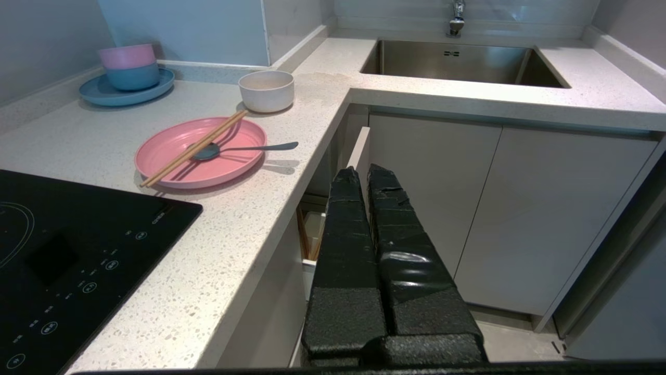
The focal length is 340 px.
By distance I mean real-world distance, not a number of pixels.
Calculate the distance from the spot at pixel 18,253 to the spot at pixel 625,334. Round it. 141 cm
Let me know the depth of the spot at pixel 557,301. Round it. 107 cm
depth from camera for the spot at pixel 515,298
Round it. 112 cm
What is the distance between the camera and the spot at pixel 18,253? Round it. 38 cm
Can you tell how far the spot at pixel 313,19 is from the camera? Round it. 101 cm
